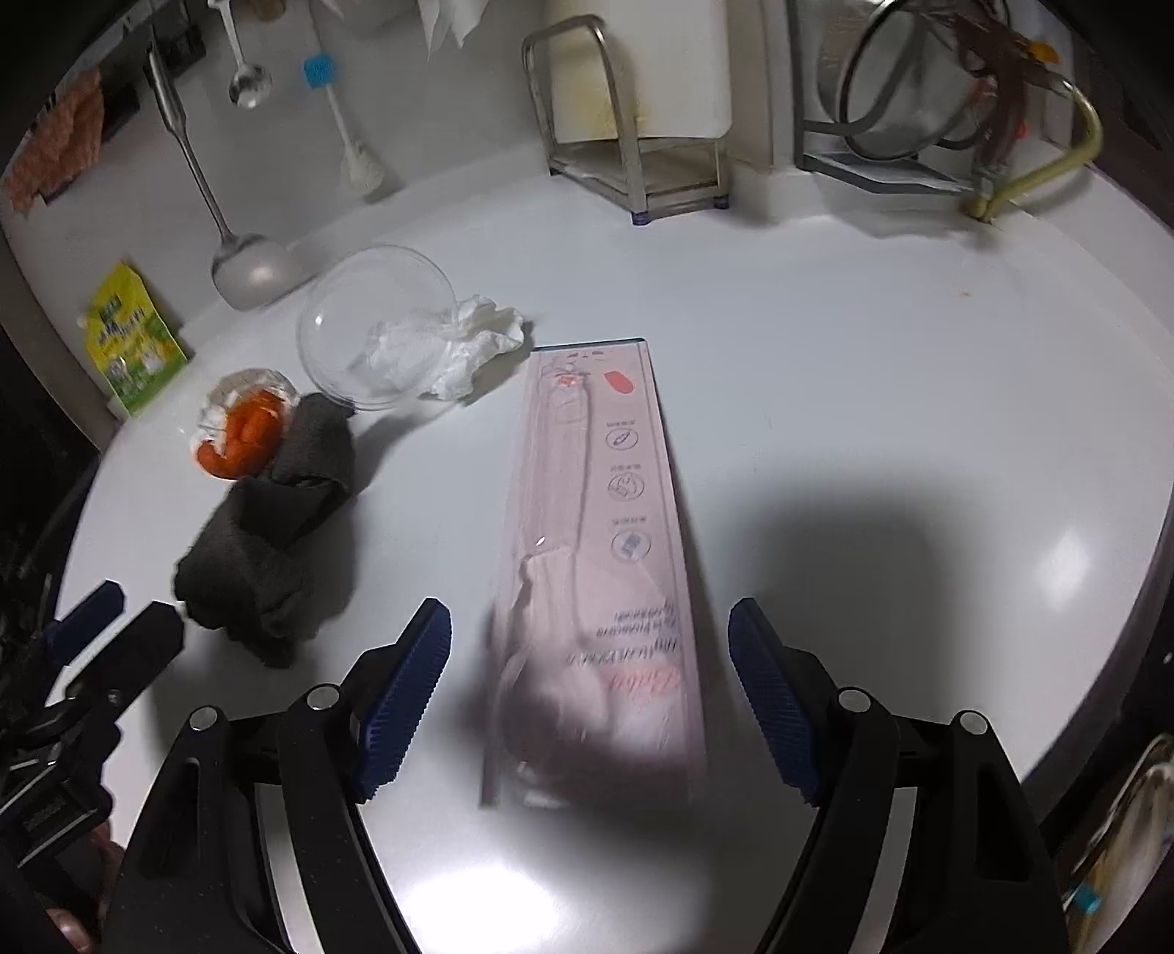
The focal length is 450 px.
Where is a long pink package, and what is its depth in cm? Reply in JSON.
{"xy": [599, 558], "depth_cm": 14.2}
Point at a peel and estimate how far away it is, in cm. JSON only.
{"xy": [246, 434], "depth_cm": 15.3}
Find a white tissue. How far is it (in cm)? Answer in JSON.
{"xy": [447, 345], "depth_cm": 18.8}
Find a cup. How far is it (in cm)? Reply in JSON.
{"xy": [370, 335], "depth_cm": 16.1}
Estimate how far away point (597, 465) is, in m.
0.163
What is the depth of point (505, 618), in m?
0.136
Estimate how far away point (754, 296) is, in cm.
21.2
